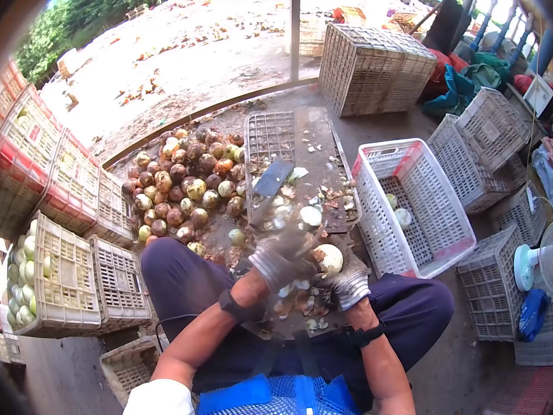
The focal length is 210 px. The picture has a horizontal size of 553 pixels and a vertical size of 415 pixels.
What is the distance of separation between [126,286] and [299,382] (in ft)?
2.564

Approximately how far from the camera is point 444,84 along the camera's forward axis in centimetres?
99.2

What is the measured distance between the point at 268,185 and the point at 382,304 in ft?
1.497

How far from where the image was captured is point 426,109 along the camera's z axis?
1076 mm

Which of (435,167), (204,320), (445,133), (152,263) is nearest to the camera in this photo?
(204,320)

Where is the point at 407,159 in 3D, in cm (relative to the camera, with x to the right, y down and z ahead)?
(59.7, -22.9, 82.5)

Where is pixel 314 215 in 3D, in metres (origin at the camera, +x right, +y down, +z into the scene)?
(0.105, 0.022, 0.581)

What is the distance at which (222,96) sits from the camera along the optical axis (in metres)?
1.261

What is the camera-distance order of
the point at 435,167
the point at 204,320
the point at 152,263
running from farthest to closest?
the point at 435,167 > the point at 152,263 > the point at 204,320

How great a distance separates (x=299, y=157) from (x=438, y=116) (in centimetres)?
122.1

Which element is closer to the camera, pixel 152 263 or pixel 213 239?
pixel 152 263

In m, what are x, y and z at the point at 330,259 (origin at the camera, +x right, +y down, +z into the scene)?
(0.098, 0.094, 0.371)

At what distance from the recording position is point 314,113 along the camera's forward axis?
77.4 cm

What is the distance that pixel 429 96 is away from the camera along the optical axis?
39.85 inches

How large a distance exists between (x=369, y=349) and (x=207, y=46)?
2635mm

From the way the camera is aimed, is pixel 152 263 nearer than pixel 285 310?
Yes

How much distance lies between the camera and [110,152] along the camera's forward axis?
3.716 feet

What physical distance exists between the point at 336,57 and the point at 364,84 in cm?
20.4

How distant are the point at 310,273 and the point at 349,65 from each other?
3.113ft

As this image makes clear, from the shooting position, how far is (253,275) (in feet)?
1.102

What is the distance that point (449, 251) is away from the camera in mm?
680

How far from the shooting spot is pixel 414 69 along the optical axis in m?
0.799

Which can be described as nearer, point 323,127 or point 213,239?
point 323,127
